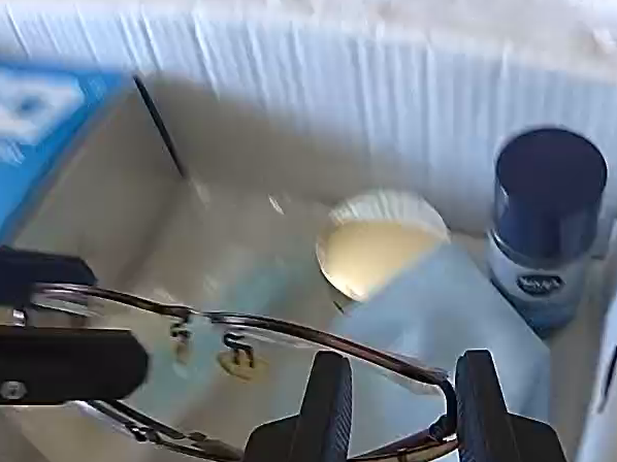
If crop_x is updated from the gold-lidded jar's center x to the navy-capped bottle at <547, 213>'s center x, does the crop move toward the left or right? Answer: right
If the right half of the photo were blacked out, could you still see the open white shoebox? Answer: no
If a banner gradually covered the image from the top down, which of the gold-lidded jar or the open white shoebox would be hidden first? Answer: the open white shoebox
Does dragging the open white shoebox leftward take it away from the middle of the image? Answer: no
If a finger tracing straight across the picture must touch the navy-capped bottle at <547, 213> before the gold-lidded jar, does it start from the left or right? Answer: right
